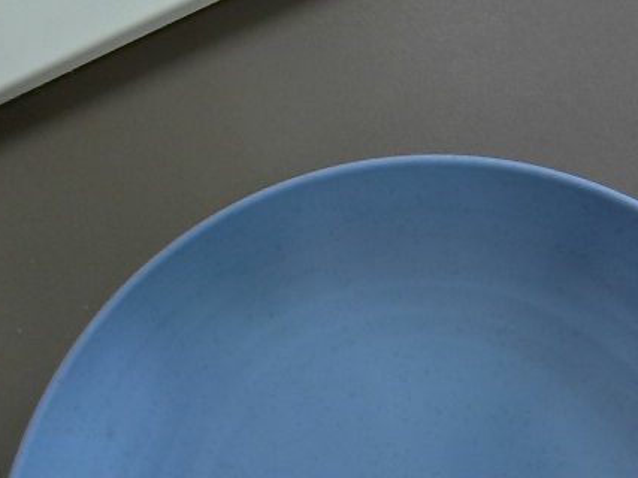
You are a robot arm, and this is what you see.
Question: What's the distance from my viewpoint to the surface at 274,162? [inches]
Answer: approximately 9.1 in

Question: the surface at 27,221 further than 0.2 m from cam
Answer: yes

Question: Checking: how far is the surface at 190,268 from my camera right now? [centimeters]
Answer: approximately 19.7 cm

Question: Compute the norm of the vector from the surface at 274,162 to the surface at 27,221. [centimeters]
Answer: approximately 8.8 cm

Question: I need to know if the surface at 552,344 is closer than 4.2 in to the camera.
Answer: no

